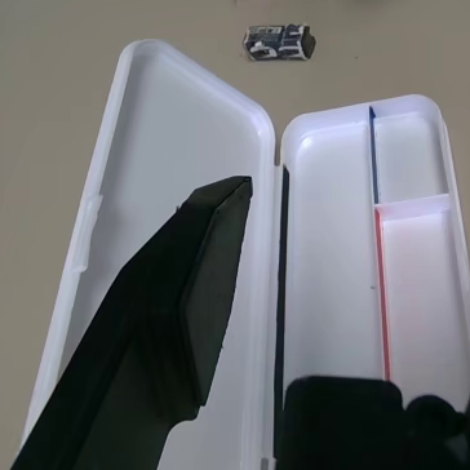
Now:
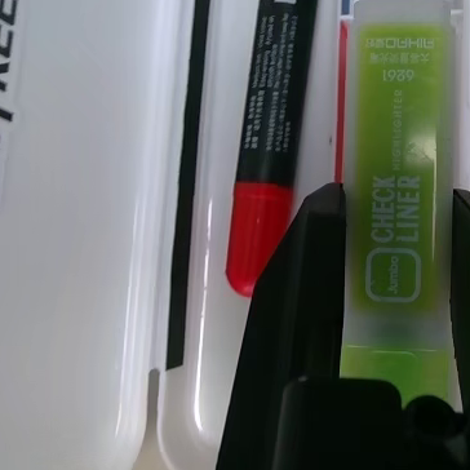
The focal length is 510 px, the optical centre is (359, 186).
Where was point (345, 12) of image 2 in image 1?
[376, 202]
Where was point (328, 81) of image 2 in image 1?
[368, 248]
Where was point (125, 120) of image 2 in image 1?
[239, 283]
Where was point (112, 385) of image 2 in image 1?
out of view
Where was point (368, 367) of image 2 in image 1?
hidden
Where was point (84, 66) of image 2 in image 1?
hidden
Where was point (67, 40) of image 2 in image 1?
hidden
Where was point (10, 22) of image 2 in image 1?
hidden
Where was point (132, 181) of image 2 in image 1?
[243, 323]
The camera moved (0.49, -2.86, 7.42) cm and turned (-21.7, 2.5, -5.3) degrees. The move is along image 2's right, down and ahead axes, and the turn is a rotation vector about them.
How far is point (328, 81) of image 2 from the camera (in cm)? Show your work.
Same point in image 1: (368, 248)
Lens distortion: small
With the camera's turn undone = (368, 248) rotated by (21.7, -2.5, 5.3) degrees = (349, 51)
Parallax in y = 51 - 81 = -30 px
Pixels from centre = 51 - 186 = -135 px
Depth = (focal length * move down - pixels from centre * move ahead) / parallax = (510 * (-2.86) - (-135) * 7.42) / (-30) = (-1458.6 - (-1001.7)) / (-30) = -456.9 / (-30) = 15.2 cm
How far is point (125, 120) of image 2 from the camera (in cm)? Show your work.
Same point in image 1: (239, 283)
Lens distortion: small
With the camera's turn undone = (239, 283) rotated by (21.7, -2.5, 5.3) degrees = (215, 75)
Parallax in x = 215 - 125 = 90 px
Pixels from centre = 215 - 359 = -144 px
Depth = (focal length * move right - pixels from centre * move ahead) / parallax = (510 * 0.49 - (-144) * 7.42) / 90 = (249.9 - (-1068.48)) / 90 = 1318.38 / 90 = 14.6 cm
